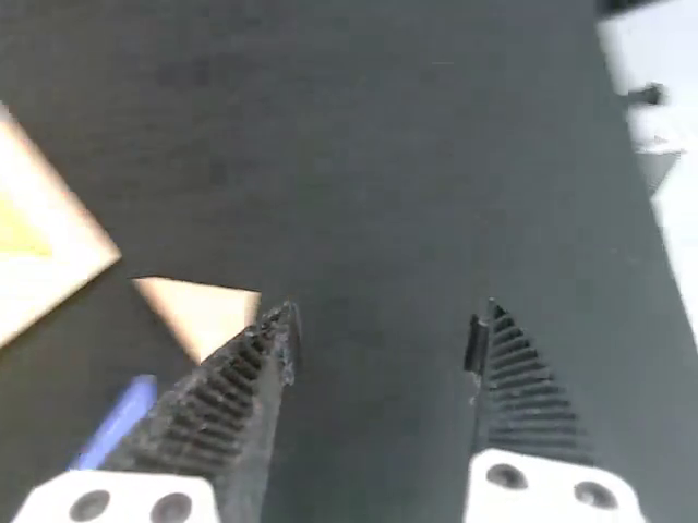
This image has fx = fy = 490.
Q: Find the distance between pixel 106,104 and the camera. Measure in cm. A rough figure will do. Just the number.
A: 15
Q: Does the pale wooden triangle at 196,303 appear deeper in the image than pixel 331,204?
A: no
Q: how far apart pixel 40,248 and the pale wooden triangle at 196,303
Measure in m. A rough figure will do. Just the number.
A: 0.05
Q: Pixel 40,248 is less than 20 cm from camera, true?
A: yes
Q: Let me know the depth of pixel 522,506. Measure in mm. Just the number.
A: 70
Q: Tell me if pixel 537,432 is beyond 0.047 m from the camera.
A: yes
